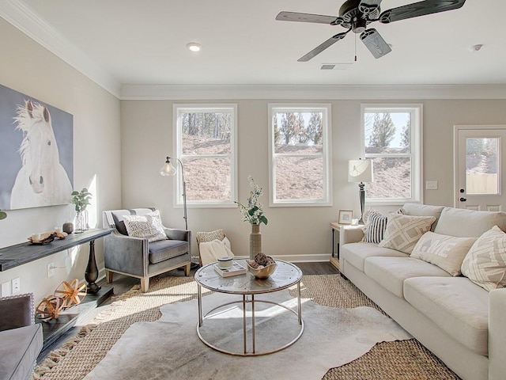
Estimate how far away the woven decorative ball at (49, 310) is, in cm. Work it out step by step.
Opposite edges: (36, 308), (61, 308)
Physical size ≈ 20.6 cm
Size in pixels = 61 − 36 = 25 px
Focal length ≈ 280 px
Distance from the camera = focal length × physical size ÷ size in pixels = 280 × 20.6 ÷ 25 = 230.7 cm
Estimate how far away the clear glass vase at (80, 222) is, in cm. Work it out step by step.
Opposite edges: (78, 211), (80, 233)
Physical size ≈ 22.8 cm
Size in pixels = √((80 − 78)² + (233 − 211)²) = 22 px
Distance from the camera = focal length × physical size ÷ size in pixels = 280 × 22.8 ÷ 22 = 290.2 cm
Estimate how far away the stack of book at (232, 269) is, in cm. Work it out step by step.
Opposite edges: (214, 269), (246, 266)
Physical size ≈ 25.8 cm
Size in pixels = √((246 − 214)² + (269 − 266)²) = 32 px
Distance from the camera = focal length × physical size ÷ size in pixels = 280 × 25.8 ÷ 32 = 225.8 cm
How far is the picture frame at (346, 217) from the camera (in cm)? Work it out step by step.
Opposite edges: (338, 217), (353, 217)
Physical size ≈ 22.0 cm
Size in pixels = 353 − 338 = 15 px
Distance from the camera = focal length × physical size ÷ size in pixels = 280 × 22.0 ÷ 15 = 410.7 cm
